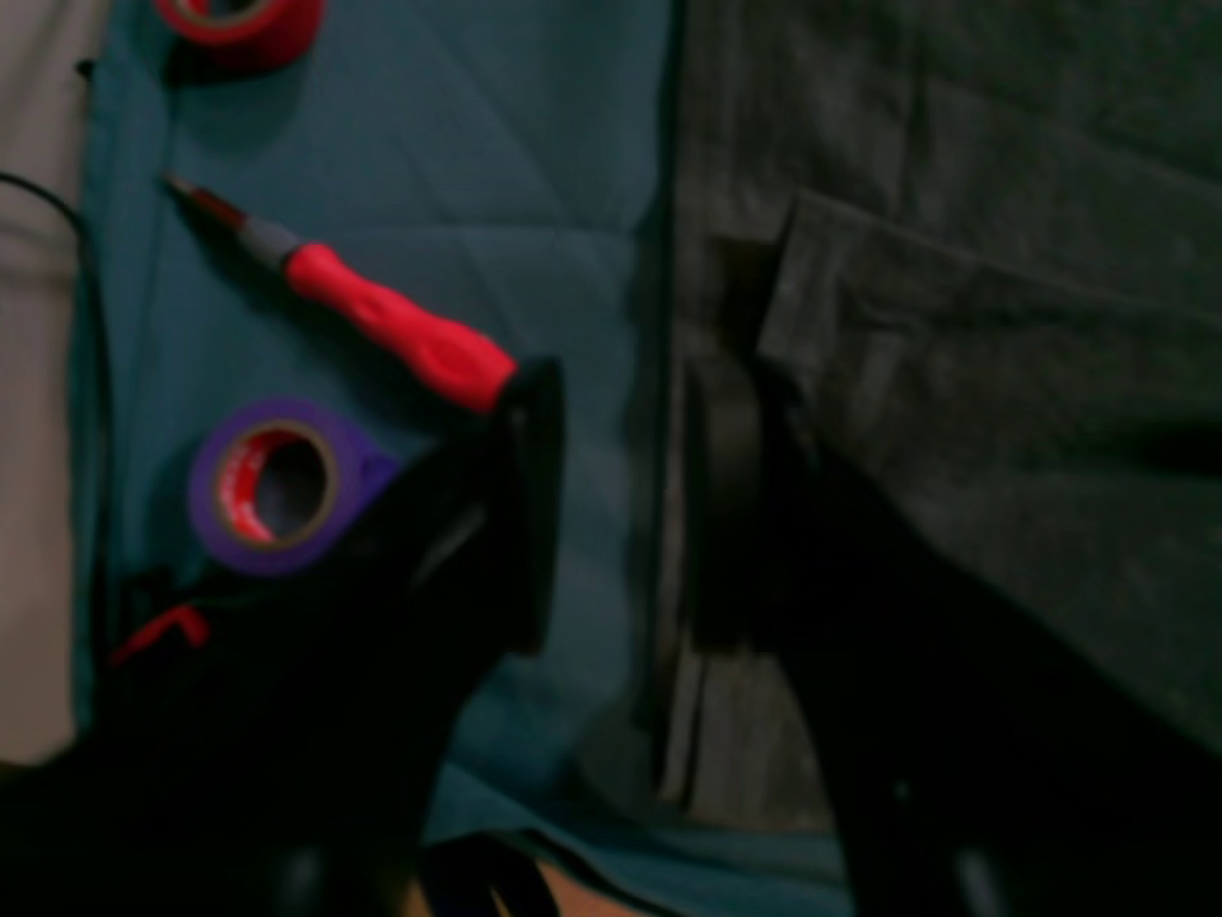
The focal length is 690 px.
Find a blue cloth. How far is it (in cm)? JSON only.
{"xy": [449, 148], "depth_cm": 21.9}
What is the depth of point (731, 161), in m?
0.205
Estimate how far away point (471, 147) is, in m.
0.218
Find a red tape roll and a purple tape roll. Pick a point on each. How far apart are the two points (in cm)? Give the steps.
Red tape roll: pixel (252, 40), depth: about 21.5 cm
Purple tape roll: pixel (280, 424), depth: about 19.5 cm
Difference across the image: about 12.3 cm
Depth difference = 21.5 - 19.5 = 2.0 cm
Total distance = sqrt(difference across the image^2 + depth difference^2) = sqrt(12.3^2 + 2.0^2) = 12.5 cm
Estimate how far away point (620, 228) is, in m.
0.208
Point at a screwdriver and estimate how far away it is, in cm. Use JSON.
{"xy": [461, 364], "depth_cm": 19.4}
